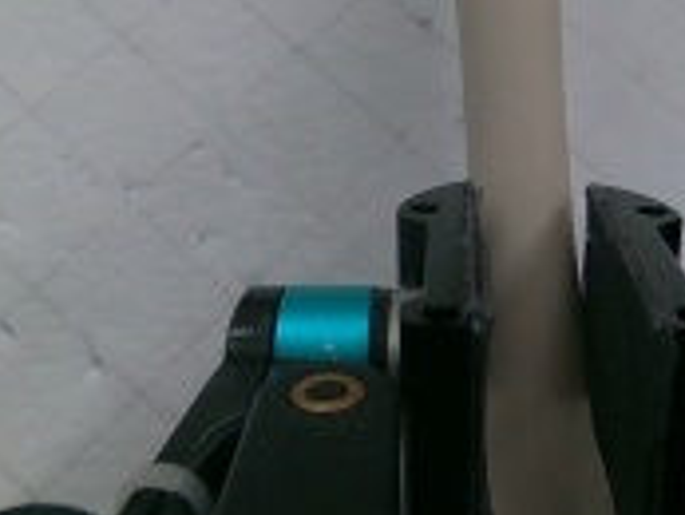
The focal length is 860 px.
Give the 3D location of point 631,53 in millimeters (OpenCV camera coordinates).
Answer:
(54, -38, 154)

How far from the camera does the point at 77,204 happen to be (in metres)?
0.14

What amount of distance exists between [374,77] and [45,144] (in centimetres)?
5.6

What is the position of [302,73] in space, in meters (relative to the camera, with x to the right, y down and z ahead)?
(-0.007, -0.032, 0.152)

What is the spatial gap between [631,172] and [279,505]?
0.356 ft

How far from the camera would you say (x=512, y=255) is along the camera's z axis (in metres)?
0.09

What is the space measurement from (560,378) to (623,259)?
0.02 metres

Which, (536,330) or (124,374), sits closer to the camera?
(536,330)

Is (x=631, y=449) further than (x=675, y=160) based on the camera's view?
No

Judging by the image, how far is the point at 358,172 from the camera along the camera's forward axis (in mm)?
147

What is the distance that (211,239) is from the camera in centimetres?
14.4

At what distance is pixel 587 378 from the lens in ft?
0.30

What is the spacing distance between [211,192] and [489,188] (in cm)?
6.6

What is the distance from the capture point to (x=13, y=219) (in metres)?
0.14

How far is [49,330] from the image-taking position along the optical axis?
0.14m

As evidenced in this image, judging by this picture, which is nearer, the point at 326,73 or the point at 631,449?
the point at 631,449

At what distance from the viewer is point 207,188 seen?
0.15m

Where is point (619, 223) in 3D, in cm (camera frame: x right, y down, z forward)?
(2.9, -0.3, 8.6)

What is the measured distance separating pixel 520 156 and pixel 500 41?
13mm

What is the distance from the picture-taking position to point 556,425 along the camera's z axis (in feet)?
0.29
